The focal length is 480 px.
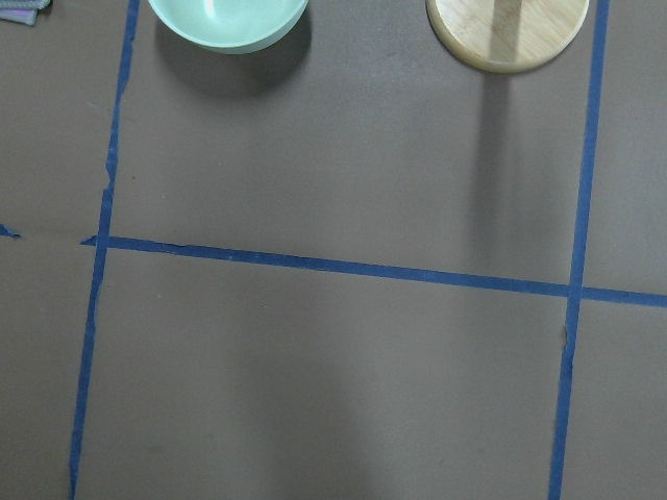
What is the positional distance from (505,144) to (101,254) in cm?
35.6

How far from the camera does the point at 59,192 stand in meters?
0.418

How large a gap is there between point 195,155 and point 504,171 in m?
0.262

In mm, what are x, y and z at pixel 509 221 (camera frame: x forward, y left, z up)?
(401, -145, 23)

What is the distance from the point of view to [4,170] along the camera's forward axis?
16.54 inches

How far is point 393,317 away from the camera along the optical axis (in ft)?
1.323

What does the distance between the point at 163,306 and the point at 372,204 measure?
0.651 feet

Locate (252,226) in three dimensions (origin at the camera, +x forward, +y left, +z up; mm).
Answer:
(410, 70, 19)

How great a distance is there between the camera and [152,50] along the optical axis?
0.417m

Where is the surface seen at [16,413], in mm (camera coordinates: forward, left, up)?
(415, 276, -143)

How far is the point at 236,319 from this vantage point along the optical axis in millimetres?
409

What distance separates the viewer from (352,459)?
0.402m

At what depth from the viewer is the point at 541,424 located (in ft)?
1.300

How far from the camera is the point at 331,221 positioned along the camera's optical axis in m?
0.407

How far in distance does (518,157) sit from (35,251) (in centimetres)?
42.0

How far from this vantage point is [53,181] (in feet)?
1.372

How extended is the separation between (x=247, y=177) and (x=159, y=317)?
0.141 metres

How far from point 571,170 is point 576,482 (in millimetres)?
258
